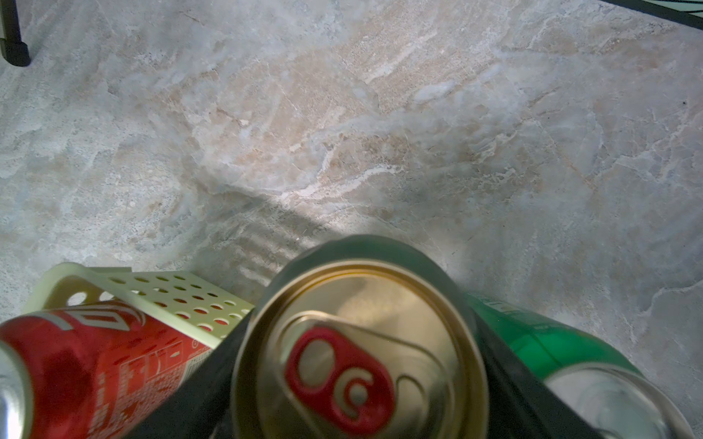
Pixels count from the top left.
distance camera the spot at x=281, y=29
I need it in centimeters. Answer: The camera is 24.9 centimeters from the spot at x=281, y=29.
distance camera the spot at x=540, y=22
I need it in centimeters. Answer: The camera is 23.3 centimeters from the spot at x=540, y=22.
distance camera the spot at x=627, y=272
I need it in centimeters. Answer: The camera is 18.6 centimeters from the spot at x=627, y=272.
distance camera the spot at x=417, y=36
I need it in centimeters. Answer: The camera is 23.7 centimeters from the spot at x=417, y=36.
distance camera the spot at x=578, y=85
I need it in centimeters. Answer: The camera is 21.8 centimeters from the spot at x=578, y=85.
